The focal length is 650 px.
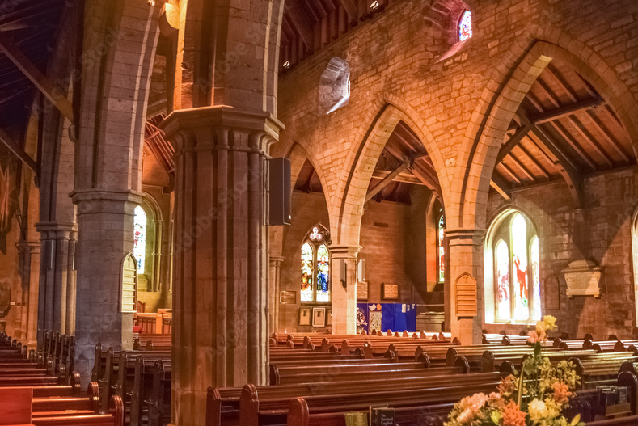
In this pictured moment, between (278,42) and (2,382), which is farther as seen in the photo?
(278,42)

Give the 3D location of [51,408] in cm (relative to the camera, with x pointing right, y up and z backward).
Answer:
(-174, -128, -416)

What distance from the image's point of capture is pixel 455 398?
5.06 m

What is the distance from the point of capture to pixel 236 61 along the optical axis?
5.98m

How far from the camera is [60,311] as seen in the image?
496 inches

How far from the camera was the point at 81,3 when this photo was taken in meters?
10.6

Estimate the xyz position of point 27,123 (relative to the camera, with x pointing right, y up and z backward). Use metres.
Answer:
(-7.45, 2.30, -16.24)

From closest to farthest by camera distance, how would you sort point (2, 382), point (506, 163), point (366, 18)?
point (2, 382)
point (366, 18)
point (506, 163)

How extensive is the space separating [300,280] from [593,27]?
13.8 m

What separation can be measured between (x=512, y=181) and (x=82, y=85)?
13.2 m

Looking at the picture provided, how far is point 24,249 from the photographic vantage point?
54.1 ft

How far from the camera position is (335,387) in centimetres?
540

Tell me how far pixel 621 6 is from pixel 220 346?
8.24 meters

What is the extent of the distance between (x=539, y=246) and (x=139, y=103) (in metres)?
12.5

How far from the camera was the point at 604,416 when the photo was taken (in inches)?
243

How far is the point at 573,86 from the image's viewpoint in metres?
14.3

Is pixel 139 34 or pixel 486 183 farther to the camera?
pixel 486 183

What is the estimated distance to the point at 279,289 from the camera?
70.4ft

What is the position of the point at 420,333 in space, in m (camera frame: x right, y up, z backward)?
(2.23, -2.64, -14.32)

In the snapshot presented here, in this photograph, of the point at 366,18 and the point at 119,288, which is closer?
the point at 119,288

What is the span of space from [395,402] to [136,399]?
3.54m

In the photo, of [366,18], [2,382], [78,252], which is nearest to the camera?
[2,382]

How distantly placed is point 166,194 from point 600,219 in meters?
14.3
